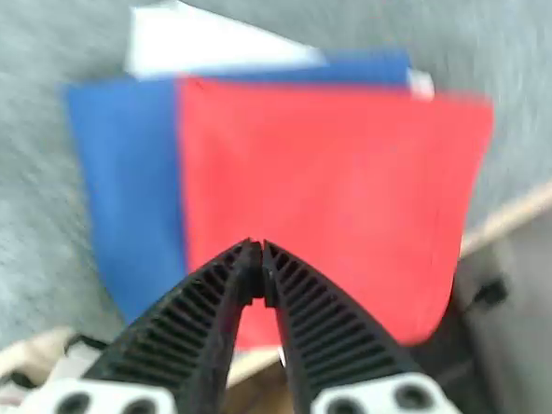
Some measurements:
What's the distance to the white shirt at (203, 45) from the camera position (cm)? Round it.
24 cm or so.
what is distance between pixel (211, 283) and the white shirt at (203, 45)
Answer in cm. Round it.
It's about 17 cm.
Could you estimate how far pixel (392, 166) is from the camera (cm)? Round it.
24 cm, roughly.
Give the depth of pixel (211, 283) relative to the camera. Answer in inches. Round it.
That's 5 in.
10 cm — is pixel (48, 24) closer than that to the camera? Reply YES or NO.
NO
